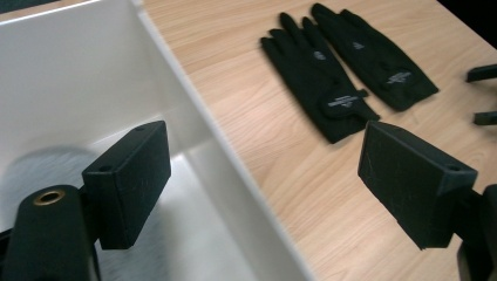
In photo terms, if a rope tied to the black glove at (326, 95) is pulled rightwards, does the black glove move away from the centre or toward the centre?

away from the centre

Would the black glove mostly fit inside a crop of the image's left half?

no

